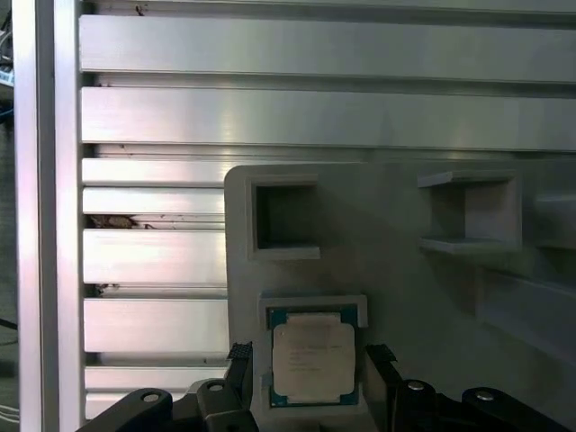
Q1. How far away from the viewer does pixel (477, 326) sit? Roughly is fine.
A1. about 203 millimeters

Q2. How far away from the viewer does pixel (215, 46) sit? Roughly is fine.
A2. about 199 millimeters

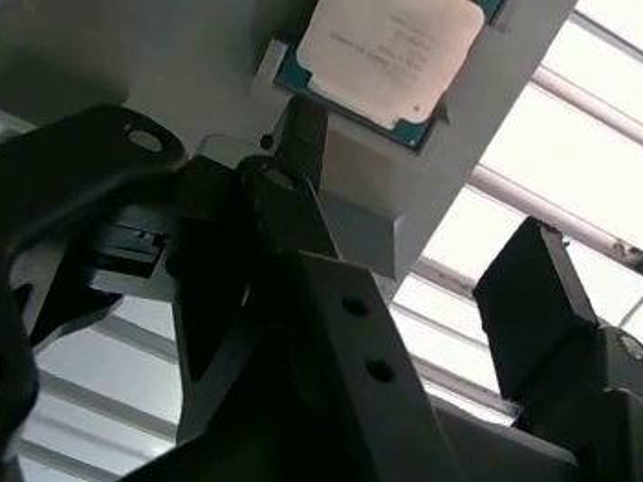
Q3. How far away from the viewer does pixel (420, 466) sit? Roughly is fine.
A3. about 69 millimeters

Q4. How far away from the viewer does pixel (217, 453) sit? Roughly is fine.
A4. about 73 millimeters

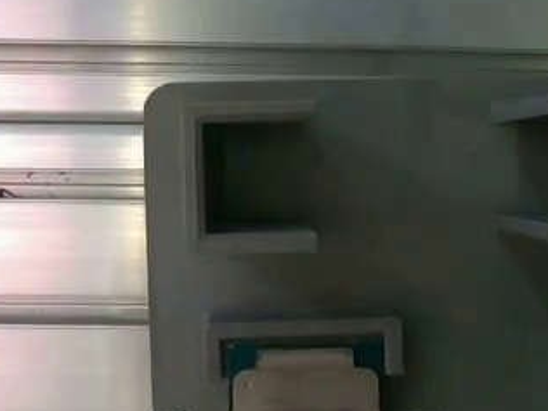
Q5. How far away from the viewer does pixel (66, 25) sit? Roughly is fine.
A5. about 209 millimeters

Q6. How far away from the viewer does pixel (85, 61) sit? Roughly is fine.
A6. about 212 millimeters

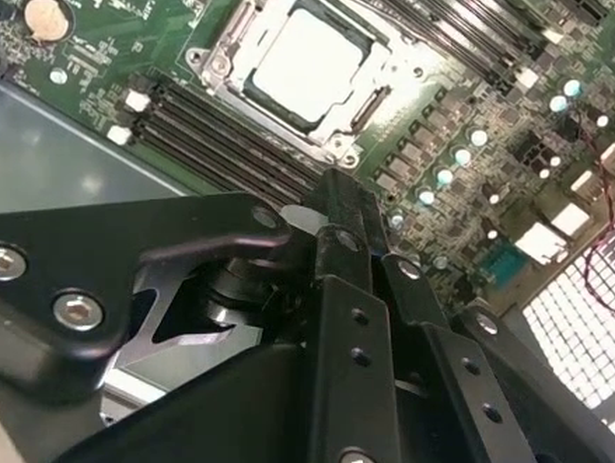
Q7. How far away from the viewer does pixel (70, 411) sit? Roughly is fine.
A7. about 69 millimeters

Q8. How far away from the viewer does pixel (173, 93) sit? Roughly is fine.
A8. about 277 millimeters

